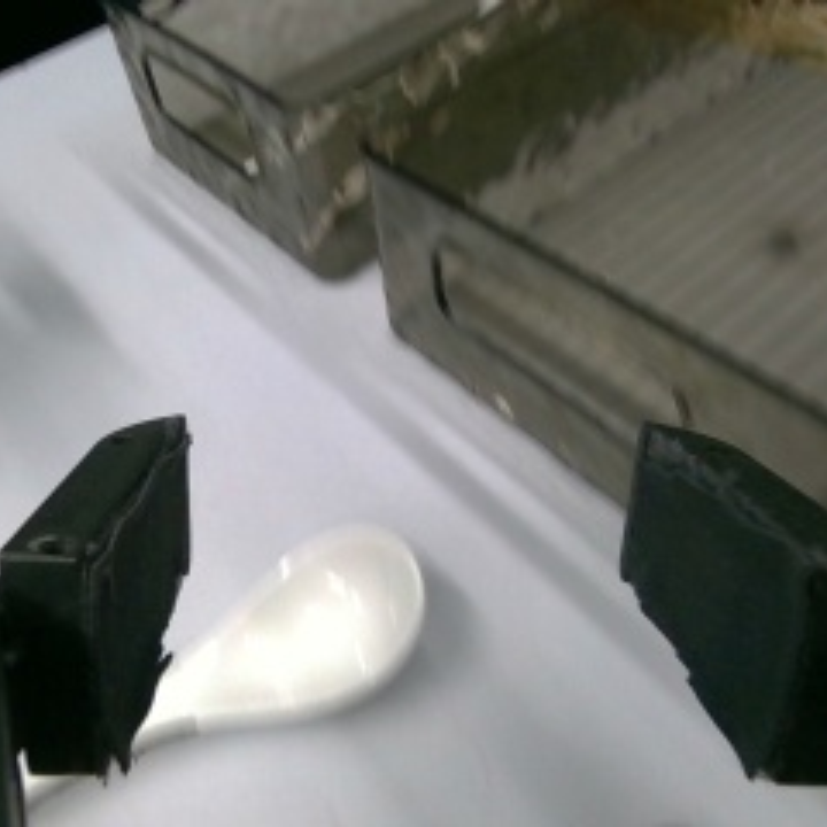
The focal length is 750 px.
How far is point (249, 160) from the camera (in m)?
0.297
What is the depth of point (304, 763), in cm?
18.7
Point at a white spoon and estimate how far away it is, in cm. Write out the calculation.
Position in the image: (311, 646)
Edge pixels: (235, 610), (330, 711)
Size in the image = √((330 − 235)² + (711 − 610)²) = 139 px
Real size ≈ 3.7 cm
Depth = focal length × real size ÷ size in the image = 750 × 3.7 ÷ 139 = 20.0 cm
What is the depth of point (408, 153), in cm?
26.2
